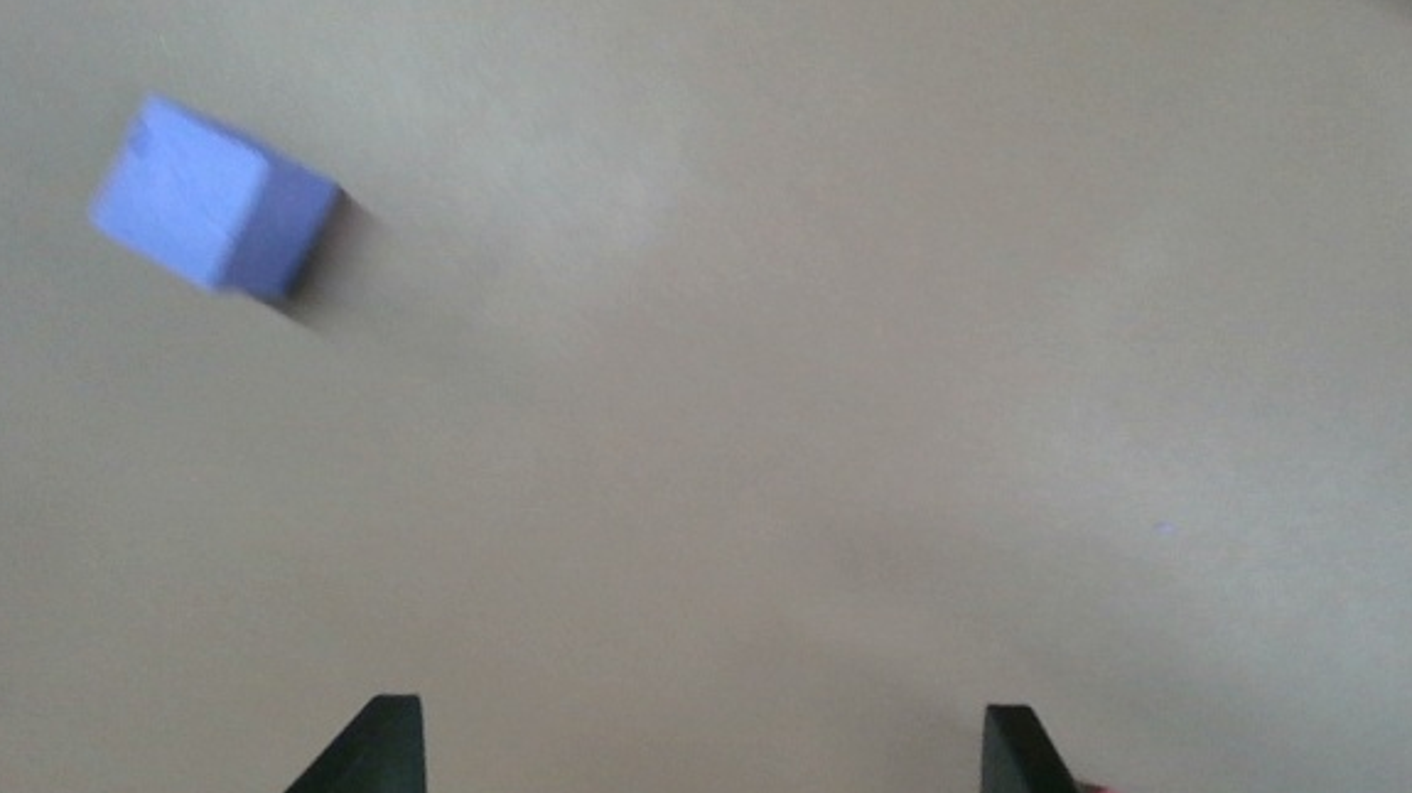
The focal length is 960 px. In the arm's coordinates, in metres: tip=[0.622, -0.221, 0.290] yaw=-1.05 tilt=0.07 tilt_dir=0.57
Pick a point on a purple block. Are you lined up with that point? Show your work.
Purple block: at (197, 197)
Going straight down, the gripper lands at: (746, 511)
Error right in the image ≈ -0.226 m
Error up in the image ≈ 0.145 m
Image right, in the arm's axes = (cos(yaw), sin(yaw)) = (cos(-1.05), sin(-1.05)) = (0.498, -0.867)
Image up, in the arm's axes = (-sin(yaw), cos(yaw)) = (0.867, 0.498)
Move = error right × image right + error up × image up = -0.226 × (0.498, -0.867) + 0.145 × (0.867, 0.498) = (0.013, 0.268) m
Goal = tip + move = (0.622, -0.221) + (0.013, 0.268) = (0.635, 0.047) m
Length of the move = √(0.013² + 0.268²) = 0.268 m
Lined up (within 0.02 m)? 0.268 ≥ 0.02, so no
